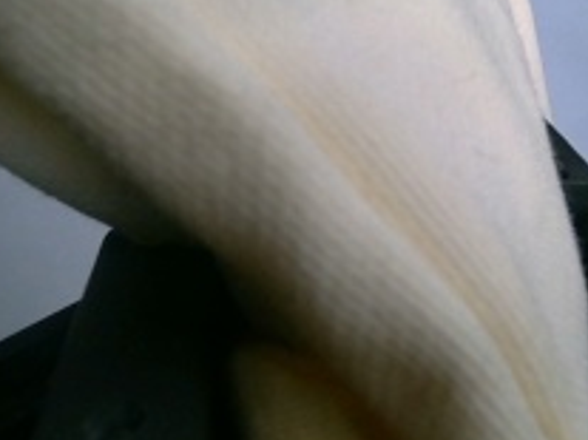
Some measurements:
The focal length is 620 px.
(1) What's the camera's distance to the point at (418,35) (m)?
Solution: 0.072
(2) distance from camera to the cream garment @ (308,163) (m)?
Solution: 0.063
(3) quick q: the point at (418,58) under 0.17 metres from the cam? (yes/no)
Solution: yes
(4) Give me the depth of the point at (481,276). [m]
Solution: 0.063
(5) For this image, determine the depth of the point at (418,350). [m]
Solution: 0.061
